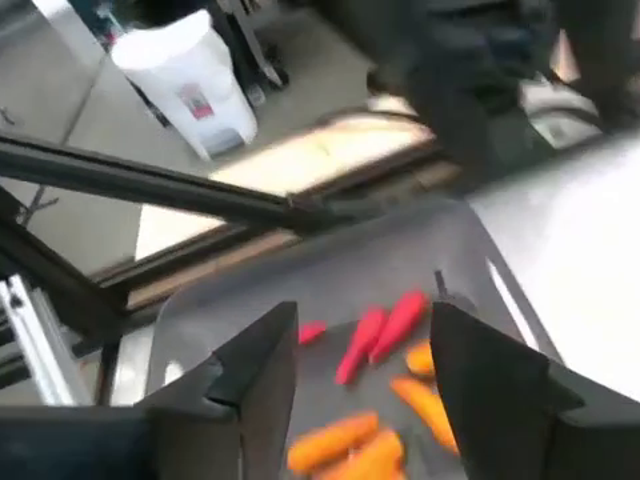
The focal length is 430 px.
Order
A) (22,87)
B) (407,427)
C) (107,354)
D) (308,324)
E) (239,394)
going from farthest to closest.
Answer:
(22,87)
(107,354)
(308,324)
(407,427)
(239,394)

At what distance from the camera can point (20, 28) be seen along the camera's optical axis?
4336 mm

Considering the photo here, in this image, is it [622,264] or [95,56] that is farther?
[95,56]

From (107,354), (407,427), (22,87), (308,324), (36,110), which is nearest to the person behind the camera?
(407,427)

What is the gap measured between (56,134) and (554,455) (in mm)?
3212

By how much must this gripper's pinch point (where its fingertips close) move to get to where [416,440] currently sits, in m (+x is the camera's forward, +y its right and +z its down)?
(0.131, 0.042, 0.093)

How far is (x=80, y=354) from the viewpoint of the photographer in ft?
1.216

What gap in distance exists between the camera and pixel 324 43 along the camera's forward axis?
2.408m

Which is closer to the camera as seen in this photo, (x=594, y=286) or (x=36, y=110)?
(x=594, y=286)

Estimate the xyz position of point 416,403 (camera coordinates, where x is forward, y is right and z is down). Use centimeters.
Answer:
(24.2, 5.5, 9.2)

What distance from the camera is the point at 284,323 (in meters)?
0.090

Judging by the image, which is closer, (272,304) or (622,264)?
(622,264)

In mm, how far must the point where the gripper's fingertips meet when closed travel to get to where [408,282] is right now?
196

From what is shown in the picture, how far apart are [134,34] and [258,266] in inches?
79.97

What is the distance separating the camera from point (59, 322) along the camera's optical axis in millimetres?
344

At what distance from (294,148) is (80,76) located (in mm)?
3491

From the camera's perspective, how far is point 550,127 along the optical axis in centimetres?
33.1

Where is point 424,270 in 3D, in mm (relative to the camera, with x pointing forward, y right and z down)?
(295, 72, 21)

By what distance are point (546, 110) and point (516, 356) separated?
32.7 cm

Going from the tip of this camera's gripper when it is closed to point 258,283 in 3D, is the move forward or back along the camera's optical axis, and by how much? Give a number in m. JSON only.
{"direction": "forward", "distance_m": 0.166}

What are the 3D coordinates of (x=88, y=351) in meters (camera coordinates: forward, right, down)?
(0.372, -0.198, 0.096)

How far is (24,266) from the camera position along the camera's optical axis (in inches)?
11.92

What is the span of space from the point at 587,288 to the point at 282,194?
0.276m

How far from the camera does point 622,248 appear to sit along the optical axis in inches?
10.59

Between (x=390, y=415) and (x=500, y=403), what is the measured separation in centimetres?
19.9

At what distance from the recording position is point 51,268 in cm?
31.6

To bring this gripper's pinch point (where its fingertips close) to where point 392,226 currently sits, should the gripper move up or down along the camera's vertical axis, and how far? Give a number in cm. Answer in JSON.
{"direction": "up", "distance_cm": 2.7}
